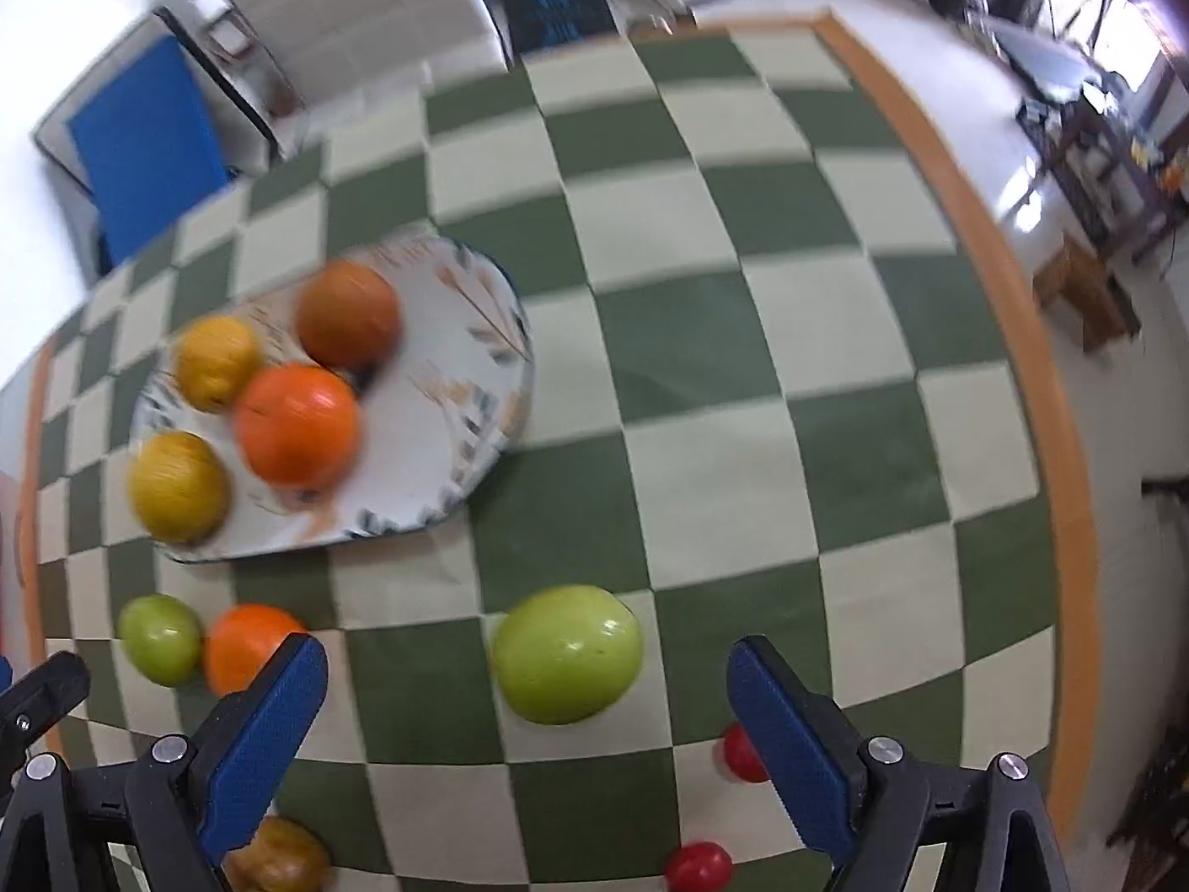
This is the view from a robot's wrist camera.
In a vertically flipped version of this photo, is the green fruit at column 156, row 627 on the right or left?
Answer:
Left.
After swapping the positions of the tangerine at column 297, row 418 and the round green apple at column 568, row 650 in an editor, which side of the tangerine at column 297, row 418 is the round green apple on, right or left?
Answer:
Left.
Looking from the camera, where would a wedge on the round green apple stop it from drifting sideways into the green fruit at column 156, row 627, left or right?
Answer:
Left.
